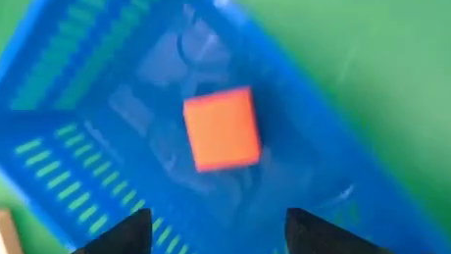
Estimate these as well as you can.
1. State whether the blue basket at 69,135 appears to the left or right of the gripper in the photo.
left
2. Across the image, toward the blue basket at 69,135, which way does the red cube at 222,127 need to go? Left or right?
left
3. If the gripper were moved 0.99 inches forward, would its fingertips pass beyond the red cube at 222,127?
nope
